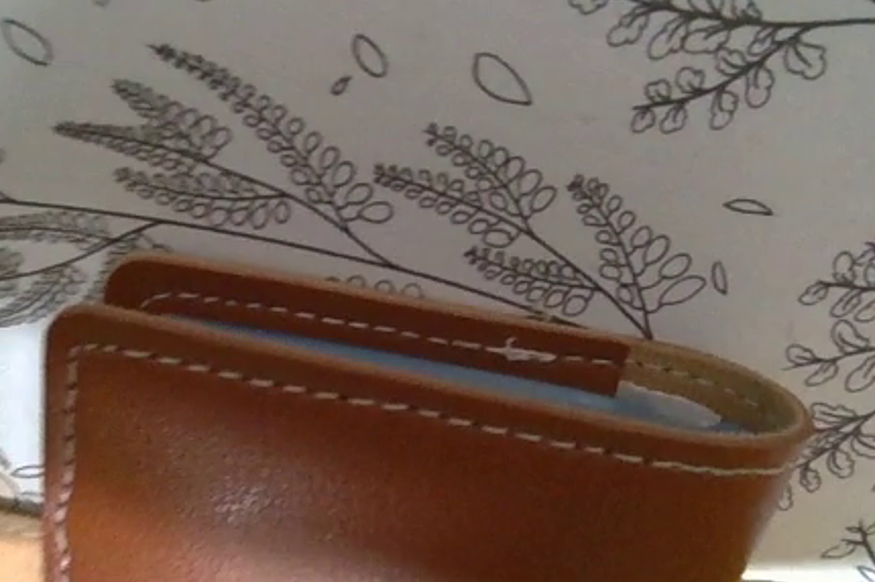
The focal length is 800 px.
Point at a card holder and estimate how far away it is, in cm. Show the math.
Pixel: (389, 554)
Edges: (45, 533), (757, 533)
Apparent size = 757 − 45 = 712 px
True size ≈ 7.4 cm
Depth = focal length × true size / apparent size = 800 × 7.4 / 712 = 8.3 cm
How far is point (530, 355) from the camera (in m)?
0.086
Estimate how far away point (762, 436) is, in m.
0.074
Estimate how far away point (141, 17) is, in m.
0.078
